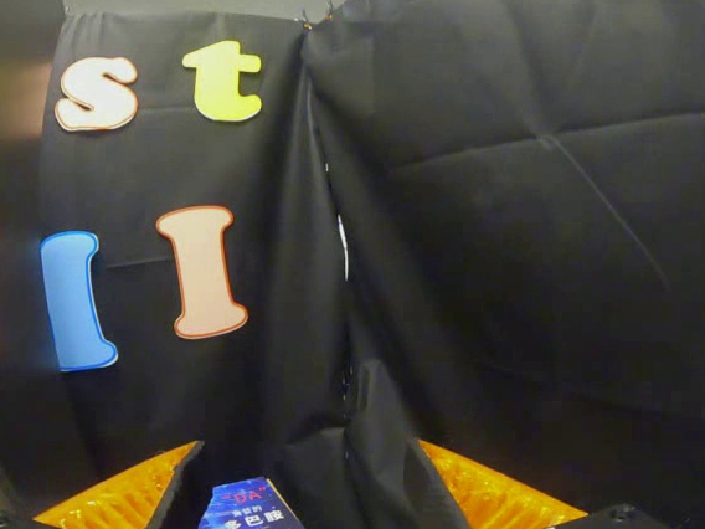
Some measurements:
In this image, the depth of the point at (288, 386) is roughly 35.2 inches.
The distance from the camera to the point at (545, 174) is 18.3 inches.
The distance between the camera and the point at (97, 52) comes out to 26.1 inches.
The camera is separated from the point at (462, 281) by 24.2 inches.
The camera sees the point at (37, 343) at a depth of 15.3 inches.
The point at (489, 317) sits 22.7 inches from the camera.
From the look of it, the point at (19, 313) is 13.3 inches from the camera.
